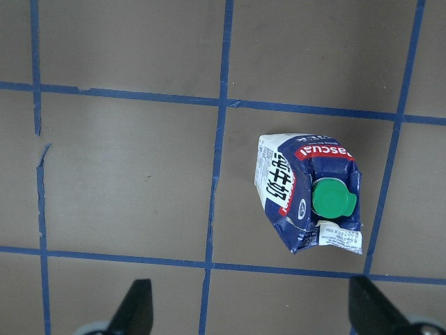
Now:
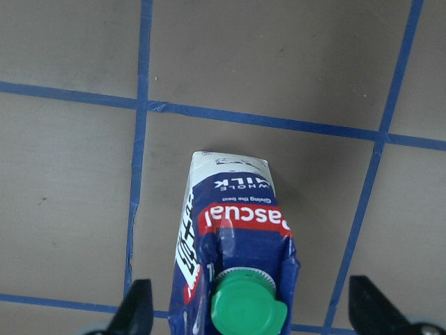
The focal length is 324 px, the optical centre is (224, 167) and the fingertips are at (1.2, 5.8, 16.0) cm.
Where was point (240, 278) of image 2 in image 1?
[328, 181]
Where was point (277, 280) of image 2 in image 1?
[347, 184]
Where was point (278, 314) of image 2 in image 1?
[351, 200]
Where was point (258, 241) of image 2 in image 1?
[335, 163]
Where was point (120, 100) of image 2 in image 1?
[207, 100]
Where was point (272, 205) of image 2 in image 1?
[339, 145]
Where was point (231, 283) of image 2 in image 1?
[323, 184]
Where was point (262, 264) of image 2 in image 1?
[338, 175]
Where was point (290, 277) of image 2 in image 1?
[356, 180]
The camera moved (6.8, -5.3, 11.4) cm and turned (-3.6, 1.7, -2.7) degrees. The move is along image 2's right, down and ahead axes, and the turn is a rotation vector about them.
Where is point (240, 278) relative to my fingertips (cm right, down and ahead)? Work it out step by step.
Match in image 1: (328, 181)
Lens distortion: small
With the camera's turn undone = (328, 181) rotated by (3.6, -1.7, 2.7) degrees = (317, 165)
Parallax in y = 165 - 278 = -113 px
Pixels from centre = 165 - 167 = -2 px
Depth = (focal length * move down - pixels from centre * move ahead) / parallax = (324 * (-5.3) - (-2) * 11.4) / (-113) = (-1717.2 - (-22.8)) / (-113) = -1694.4 / (-113) = 15.0 cm
Right of the camera = (x - centre x) * depth / focal length = (240 - 224) * 15.0 / 324 = 0.7 cm
Down from the camera = (y - centre y) * depth / focal length = (278 - 167) * 15.0 / 324 = 5.1 cm
Offset = (right, down, depth) - fingertips = (0.7, 5.1, 15.0) - (1.2, 5.8, 16.0) = (-0.5, -0.7, -1.0) cm
Between the fingers? yes
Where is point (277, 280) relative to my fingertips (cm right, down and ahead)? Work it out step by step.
Match in image 1: (347, 184)
Lens distortion: small
With the camera's turn undone = (347, 184) rotated by (3.6, -1.7, 2.7) degrees = (335, 169)
Parallax in y = 169 - 280 = -111 px
Pixels from centre = 169 - 167 = 2 px
Depth = (focal length * move down - pixels from centre * move ahead) / parallax = (324 * (-5.3) - 2 * 11.4) / (-111) = (-1717.2 - 22.8) / (-111) = -1740 / (-111) = 15.7 cm
Right of the camera = (x - centre x) * depth / focal length = (277 - 224) * 15.7 / 324 = 2.6 cm
Down from the camera = (y - centre y) * depth / focal length = (280 - 167) * 15.7 / 324 = 5.5 cm
Offset = (right, down, depth) - fingertips = (2.6, 5.5, 15.7) - (1.2, 5.8, 16.0) = (1.4, -0.3, -0.3) cm
Between the fingers? yes
